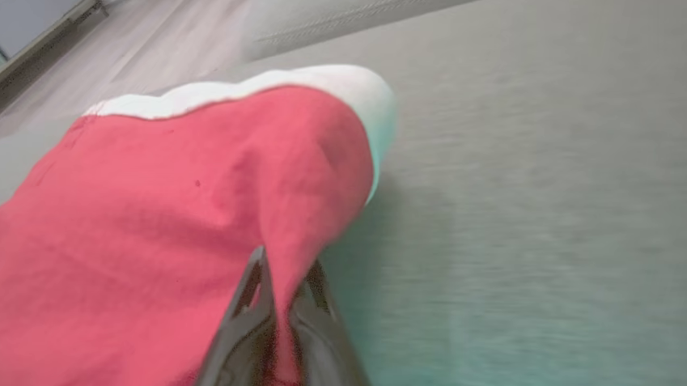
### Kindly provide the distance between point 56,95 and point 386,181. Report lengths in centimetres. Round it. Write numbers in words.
two hundred nine centimetres

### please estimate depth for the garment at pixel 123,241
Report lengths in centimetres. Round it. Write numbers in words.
eleven centimetres

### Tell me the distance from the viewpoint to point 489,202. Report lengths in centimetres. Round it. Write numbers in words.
fourteen centimetres

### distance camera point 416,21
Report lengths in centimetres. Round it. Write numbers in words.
twenty-eight centimetres

